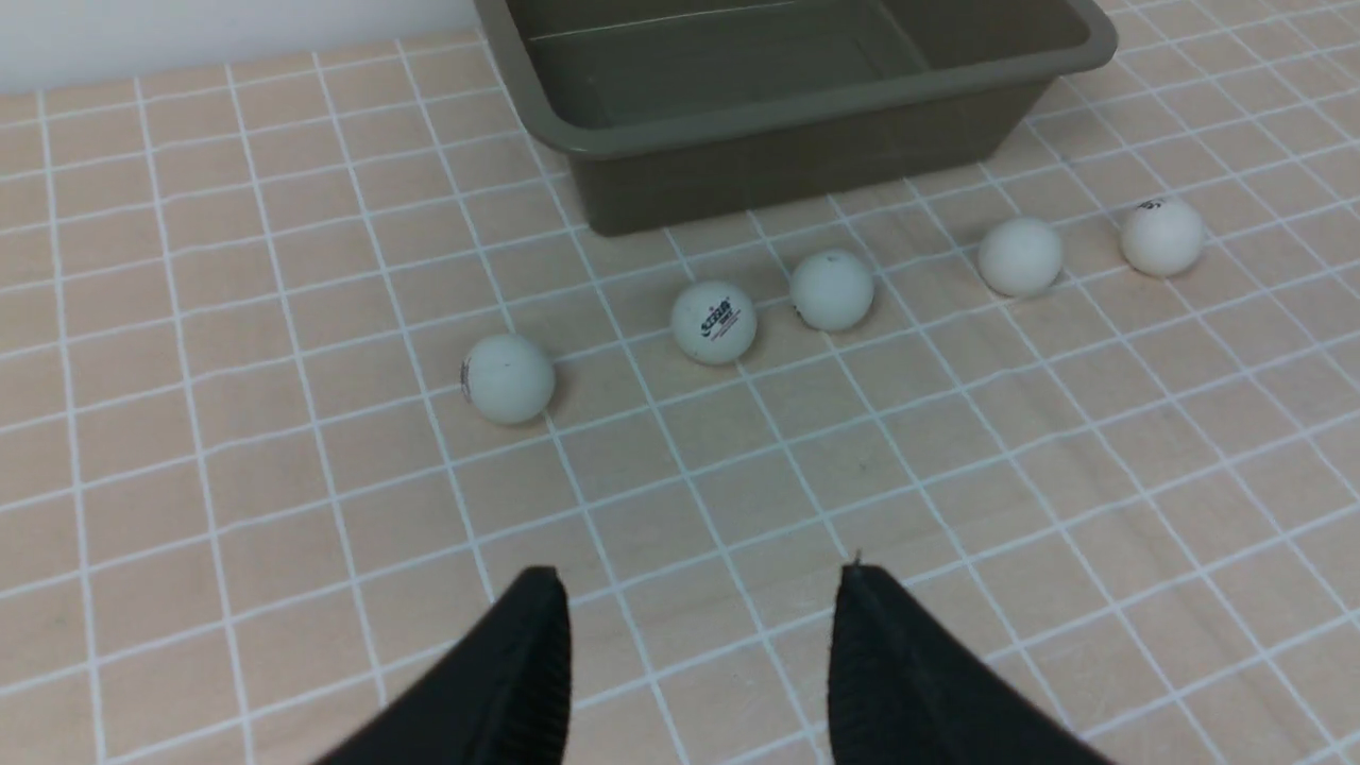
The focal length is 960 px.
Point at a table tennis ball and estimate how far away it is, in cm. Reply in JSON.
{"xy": [715, 309], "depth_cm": 42.9}
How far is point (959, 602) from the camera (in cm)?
39.8
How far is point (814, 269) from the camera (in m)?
0.45
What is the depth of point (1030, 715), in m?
0.08
